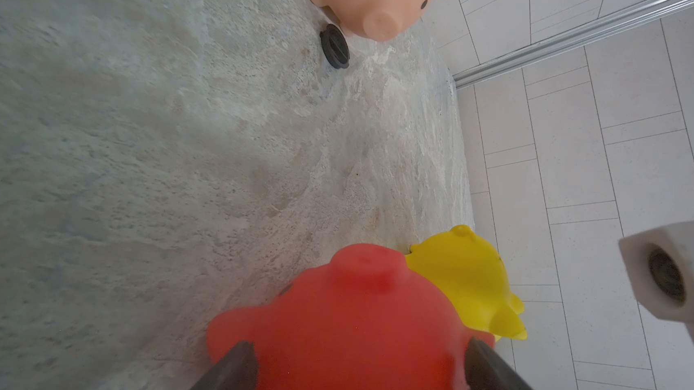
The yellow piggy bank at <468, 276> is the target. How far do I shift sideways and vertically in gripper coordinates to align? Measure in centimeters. You'd move 10.4 centimeters right and 9.6 centimeters down.
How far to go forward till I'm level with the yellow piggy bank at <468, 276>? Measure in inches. Around 5.4 inches forward.
